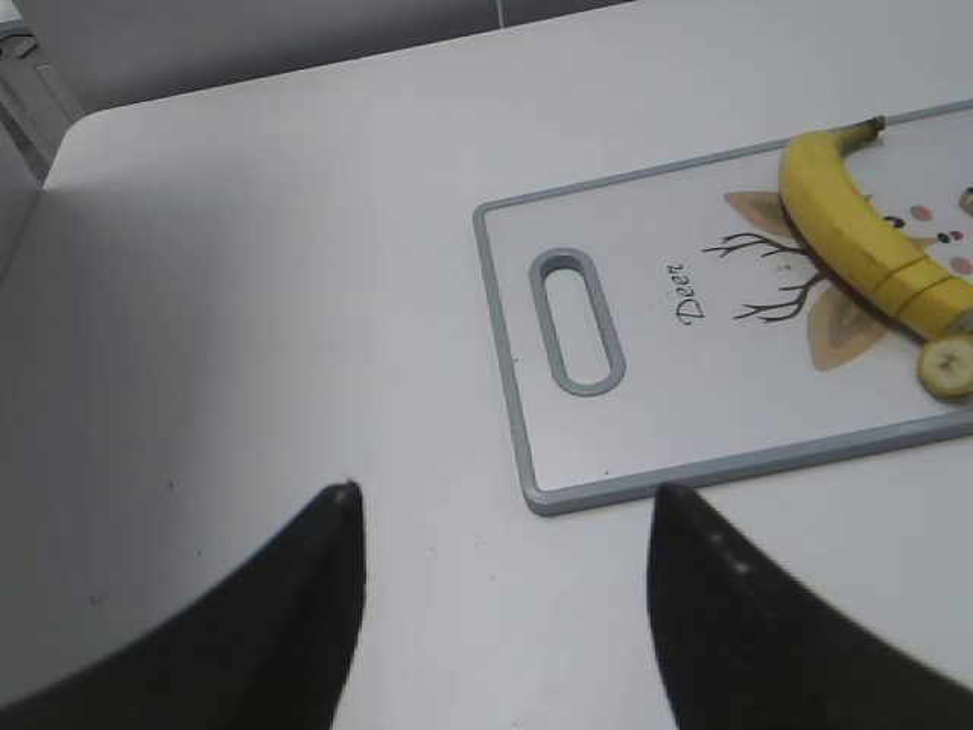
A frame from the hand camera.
depth from camera for the board located at (684, 426) 359 mm.
Sideways move to line up with the board located at (684, 426), please. 91 mm right.
